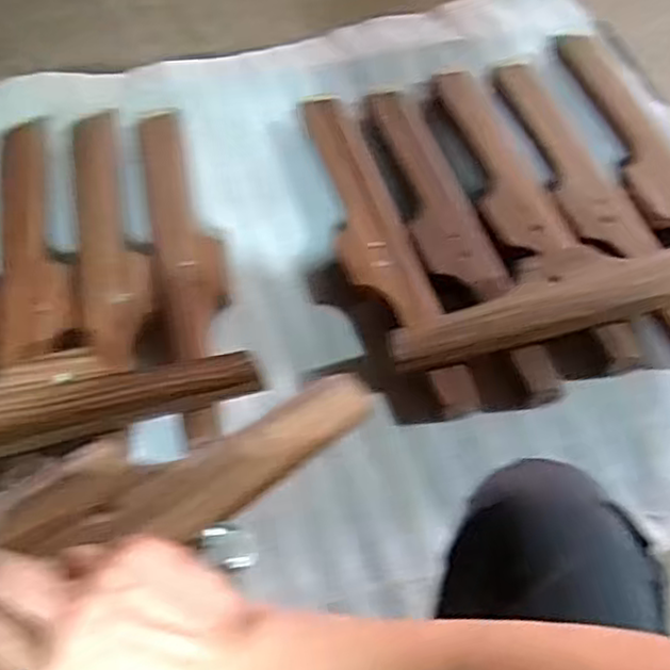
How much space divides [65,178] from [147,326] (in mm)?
321

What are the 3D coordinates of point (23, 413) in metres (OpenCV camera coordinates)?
(-0.322, 0.082, 0.767)

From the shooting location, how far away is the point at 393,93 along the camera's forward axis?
1137 millimetres

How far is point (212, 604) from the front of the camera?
35.6 cm

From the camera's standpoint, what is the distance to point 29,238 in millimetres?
970

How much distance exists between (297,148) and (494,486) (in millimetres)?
737

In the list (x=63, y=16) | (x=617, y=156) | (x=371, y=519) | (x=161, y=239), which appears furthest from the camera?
(x=63, y=16)

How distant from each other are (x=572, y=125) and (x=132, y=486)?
0.890 m

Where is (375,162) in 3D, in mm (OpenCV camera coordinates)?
(57, -243, 1041)

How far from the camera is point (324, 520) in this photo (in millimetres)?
755

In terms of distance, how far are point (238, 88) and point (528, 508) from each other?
3.064ft

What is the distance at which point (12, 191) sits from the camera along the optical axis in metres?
1.029

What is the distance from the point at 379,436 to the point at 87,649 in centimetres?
51.8

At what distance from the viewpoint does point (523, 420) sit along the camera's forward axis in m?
0.817

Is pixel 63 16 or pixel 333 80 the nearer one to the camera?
pixel 333 80

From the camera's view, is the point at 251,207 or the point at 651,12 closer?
the point at 251,207

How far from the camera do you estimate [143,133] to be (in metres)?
1.094

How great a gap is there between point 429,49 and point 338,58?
153 millimetres

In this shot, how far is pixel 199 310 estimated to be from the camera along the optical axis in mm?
887

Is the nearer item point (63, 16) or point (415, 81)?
point (415, 81)

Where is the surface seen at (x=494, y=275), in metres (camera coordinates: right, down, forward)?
(0.194, -0.072, 0.896)

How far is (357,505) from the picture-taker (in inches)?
29.97

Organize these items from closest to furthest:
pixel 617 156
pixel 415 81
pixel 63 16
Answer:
1. pixel 617 156
2. pixel 415 81
3. pixel 63 16
